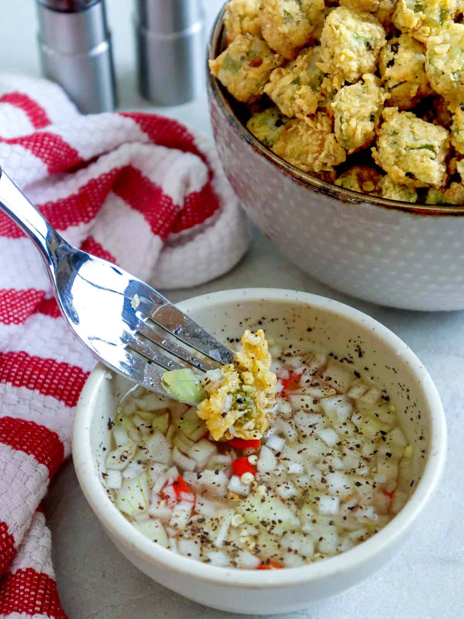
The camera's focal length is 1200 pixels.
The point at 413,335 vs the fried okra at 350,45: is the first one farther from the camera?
Yep
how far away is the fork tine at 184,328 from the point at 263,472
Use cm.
5.4 centimeters
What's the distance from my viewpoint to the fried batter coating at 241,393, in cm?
36.6 centimeters
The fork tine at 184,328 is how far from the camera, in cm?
38.4 centimeters
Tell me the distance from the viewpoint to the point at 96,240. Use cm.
45.7 centimeters
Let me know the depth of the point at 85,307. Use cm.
38.7 centimeters
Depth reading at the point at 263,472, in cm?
36.3 centimeters
